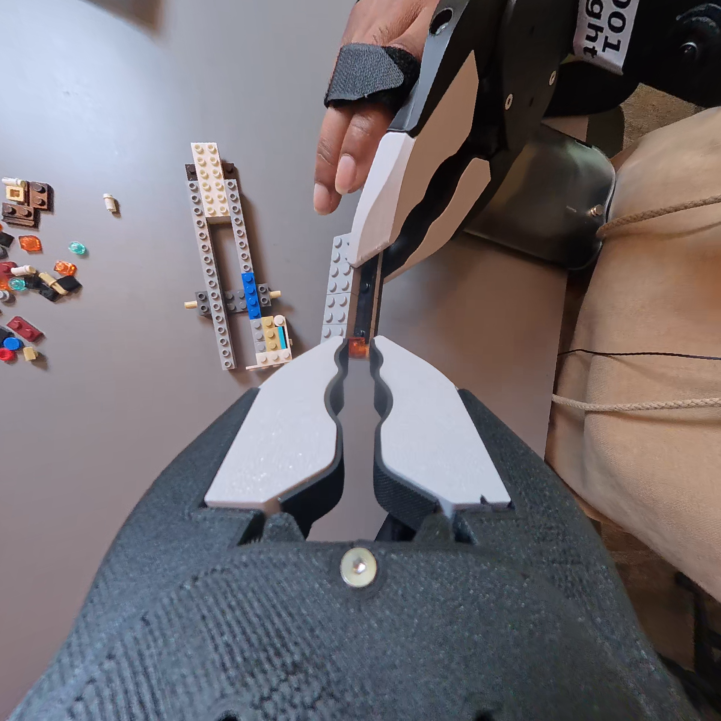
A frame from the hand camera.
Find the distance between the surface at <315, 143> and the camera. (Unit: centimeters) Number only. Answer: 23.1
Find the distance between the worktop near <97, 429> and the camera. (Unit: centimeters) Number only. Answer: 20.7
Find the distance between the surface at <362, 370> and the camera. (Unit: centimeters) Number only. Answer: 24.7
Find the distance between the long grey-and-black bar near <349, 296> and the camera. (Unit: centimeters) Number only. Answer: 14.9
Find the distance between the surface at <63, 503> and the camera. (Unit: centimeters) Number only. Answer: 20.4
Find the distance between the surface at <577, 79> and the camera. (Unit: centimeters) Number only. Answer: 25.5
